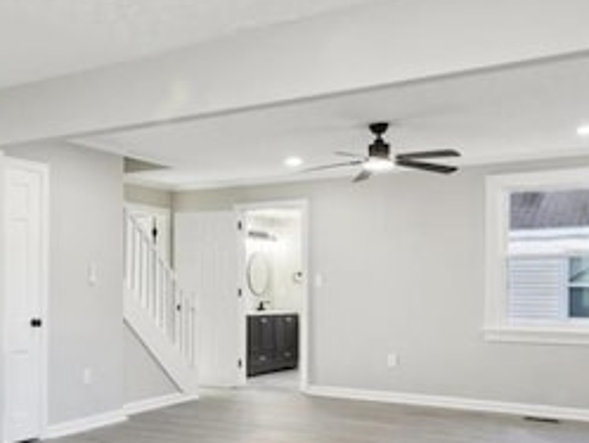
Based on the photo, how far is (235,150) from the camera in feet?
22.7

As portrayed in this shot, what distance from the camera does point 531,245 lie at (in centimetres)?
778

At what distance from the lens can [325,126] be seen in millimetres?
6070

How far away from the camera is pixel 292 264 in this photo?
1232 centimetres

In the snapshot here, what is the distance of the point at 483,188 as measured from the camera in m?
7.95

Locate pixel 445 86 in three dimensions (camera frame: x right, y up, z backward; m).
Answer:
(0.89, 0.81, -4.96)

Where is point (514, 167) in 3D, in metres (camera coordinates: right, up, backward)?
(2.08, 0.49, -7.85)

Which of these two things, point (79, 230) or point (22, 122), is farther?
point (79, 230)

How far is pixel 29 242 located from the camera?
5541 mm

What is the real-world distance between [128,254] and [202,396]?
6.30 feet

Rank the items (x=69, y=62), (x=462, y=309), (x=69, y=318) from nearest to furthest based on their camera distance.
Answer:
(x=69, y=62) → (x=69, y=318) → (x=462, y=309)

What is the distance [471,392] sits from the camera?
7792 mm

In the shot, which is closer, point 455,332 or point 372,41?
point 372,41

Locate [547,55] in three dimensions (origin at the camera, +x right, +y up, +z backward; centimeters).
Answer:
(98, 64, -329)

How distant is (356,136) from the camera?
21.5ft

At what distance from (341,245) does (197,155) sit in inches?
87.6

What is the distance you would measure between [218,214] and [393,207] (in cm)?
216

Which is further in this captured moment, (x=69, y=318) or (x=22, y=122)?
(x=69, y=318)

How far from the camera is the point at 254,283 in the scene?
1148 cm

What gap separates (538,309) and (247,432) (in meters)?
3.21

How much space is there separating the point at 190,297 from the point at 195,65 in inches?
205

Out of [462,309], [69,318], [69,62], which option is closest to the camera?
[69,62]

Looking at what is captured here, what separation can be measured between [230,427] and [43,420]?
1.69m
